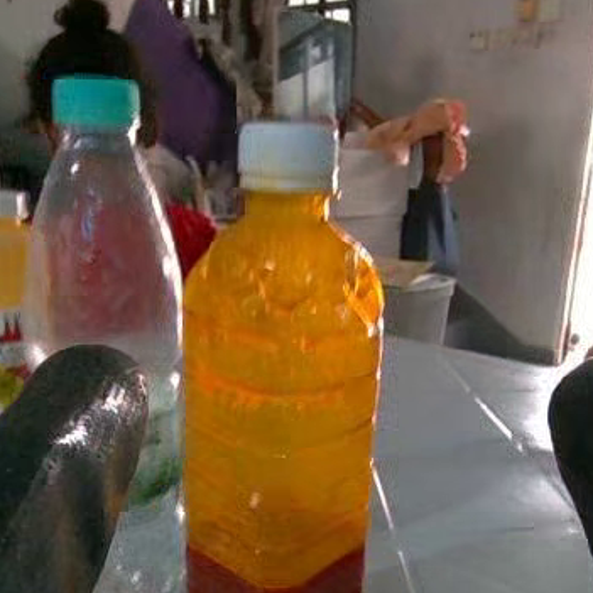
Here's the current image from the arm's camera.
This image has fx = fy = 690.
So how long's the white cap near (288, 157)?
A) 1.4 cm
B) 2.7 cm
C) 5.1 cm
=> B)
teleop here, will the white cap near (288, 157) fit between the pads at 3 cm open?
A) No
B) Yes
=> B)
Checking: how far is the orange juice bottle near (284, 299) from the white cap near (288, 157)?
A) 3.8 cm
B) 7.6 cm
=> A)
